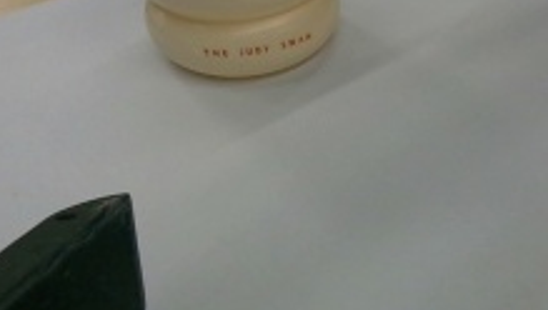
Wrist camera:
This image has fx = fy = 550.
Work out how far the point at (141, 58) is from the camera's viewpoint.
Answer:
12.5 in
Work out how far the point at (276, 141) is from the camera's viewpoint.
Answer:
10.1 in
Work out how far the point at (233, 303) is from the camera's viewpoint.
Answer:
7.8 in
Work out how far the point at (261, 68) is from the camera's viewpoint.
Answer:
10.9 in
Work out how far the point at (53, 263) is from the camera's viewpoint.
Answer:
2.9 in
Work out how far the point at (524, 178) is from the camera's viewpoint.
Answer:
8.7 in
